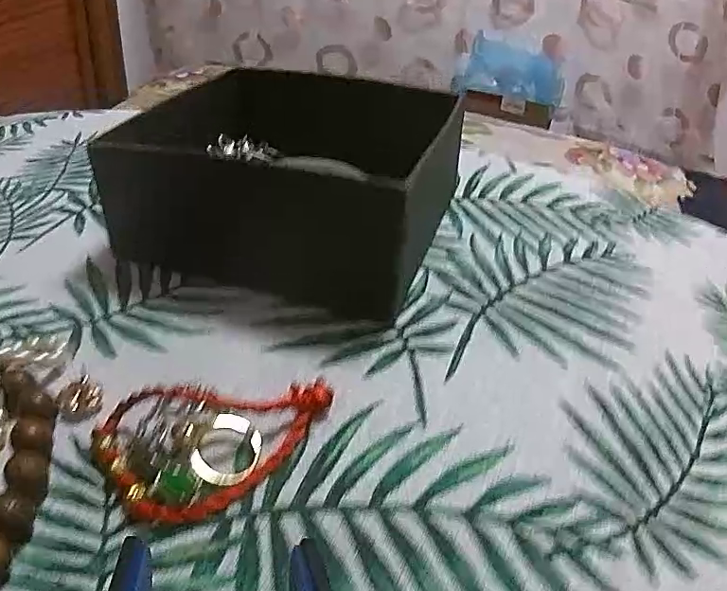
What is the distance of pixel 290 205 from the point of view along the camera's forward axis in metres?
0.20

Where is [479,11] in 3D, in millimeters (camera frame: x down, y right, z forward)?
(-1005, 455, 1872)

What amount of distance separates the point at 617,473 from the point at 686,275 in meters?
0.16

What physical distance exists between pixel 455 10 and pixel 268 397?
6.693 ft

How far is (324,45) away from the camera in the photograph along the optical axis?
80.52 inches

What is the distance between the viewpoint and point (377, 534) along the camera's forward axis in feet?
0.47

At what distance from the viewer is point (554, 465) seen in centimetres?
16.8

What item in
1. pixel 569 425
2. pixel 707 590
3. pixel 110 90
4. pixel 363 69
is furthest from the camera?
pixel 363 69

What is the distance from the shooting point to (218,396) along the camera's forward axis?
0.586ft

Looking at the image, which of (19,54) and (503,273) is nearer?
(503,273)

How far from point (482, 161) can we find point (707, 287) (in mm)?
149

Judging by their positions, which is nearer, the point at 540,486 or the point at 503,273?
the point at 540,486

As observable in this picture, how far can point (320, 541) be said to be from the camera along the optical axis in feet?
0.46

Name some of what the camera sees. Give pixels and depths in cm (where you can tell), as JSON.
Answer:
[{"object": "counter", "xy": [554, 457], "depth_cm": 17.1}, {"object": "red cord bracelet", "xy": [214, 446]}]

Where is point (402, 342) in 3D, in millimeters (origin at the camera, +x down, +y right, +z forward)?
(16, 14, 207)

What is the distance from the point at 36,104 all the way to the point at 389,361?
1239mm

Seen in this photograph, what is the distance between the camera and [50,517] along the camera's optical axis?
0.13 m

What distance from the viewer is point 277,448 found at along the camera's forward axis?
0.16 metres
